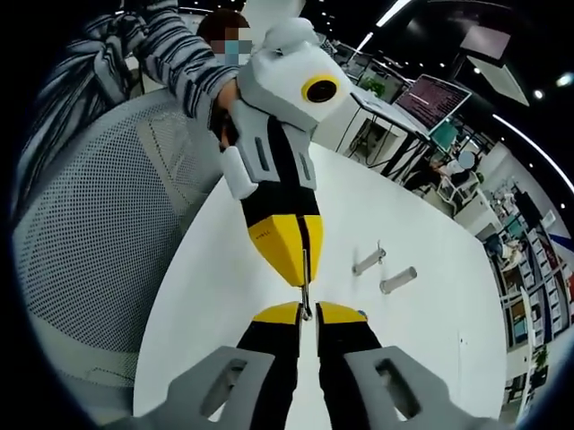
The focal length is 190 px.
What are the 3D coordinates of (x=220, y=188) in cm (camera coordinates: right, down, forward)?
(-12.5, -5.0, 28.5)

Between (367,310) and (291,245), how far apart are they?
0.21m

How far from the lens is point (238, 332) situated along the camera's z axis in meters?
0.17

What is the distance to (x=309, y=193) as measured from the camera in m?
0.14

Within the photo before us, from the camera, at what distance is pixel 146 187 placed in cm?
17.8

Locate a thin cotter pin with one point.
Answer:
(306, 290)

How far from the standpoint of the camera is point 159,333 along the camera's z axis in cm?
13.5

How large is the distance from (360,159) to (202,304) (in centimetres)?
244.3

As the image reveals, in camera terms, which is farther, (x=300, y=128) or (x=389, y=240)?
(x=389, y=240)

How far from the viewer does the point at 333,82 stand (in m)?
0.11

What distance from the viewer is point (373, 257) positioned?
0.24 meters

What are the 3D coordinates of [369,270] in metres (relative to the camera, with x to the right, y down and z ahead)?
(0.118, 0.083, 0.290)

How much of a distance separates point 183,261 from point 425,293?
42.3 cm

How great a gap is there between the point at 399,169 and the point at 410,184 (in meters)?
0.43

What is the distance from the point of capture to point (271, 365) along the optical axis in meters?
0.05

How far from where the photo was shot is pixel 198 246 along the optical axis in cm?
21.7

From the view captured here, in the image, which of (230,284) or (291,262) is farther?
(230,284)

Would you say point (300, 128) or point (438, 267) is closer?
point (300, 128)

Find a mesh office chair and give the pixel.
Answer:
(81,268)
